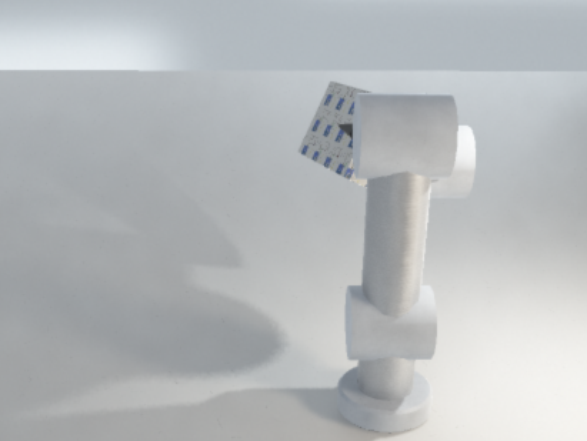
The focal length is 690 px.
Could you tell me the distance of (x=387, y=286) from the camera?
881 mm

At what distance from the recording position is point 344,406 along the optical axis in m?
0.95

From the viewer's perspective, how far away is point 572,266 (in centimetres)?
149.6

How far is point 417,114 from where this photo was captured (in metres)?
0.80

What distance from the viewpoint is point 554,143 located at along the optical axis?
269.9 cm

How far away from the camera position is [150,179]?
2158 millimetres

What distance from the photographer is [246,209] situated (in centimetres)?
187.4
